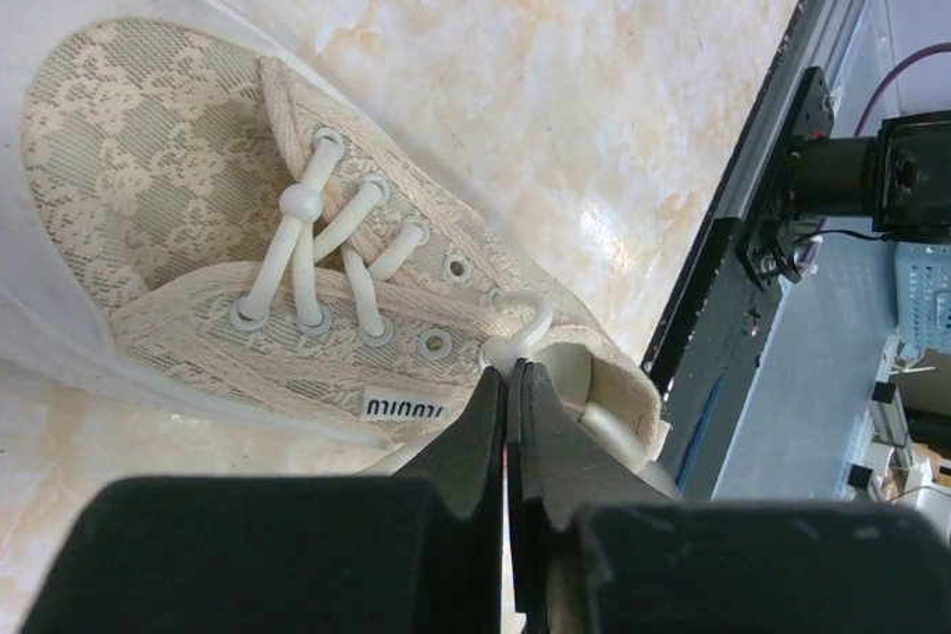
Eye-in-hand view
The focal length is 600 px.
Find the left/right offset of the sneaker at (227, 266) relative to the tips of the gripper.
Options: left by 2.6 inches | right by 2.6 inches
left by 2.6 inches
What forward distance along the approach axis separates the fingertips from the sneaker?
0.5 inches
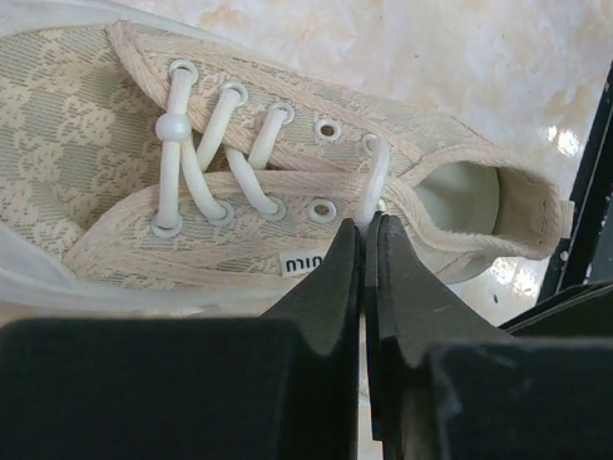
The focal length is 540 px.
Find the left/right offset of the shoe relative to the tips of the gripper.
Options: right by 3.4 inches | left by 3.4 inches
left by 3.4 inches
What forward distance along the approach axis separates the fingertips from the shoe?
0.3 inches
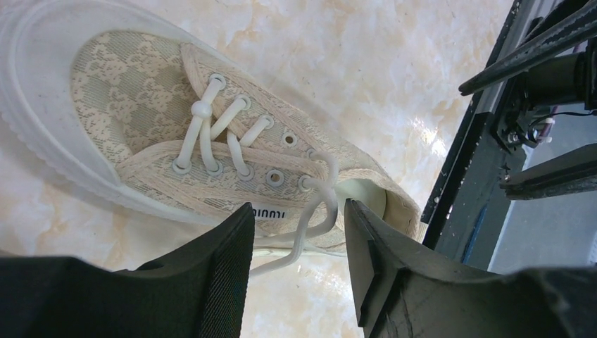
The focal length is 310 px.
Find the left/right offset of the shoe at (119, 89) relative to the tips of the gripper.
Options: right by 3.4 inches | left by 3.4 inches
left by 3.4 inches
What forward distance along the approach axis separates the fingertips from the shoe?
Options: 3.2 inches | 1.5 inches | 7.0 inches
1.5 inches
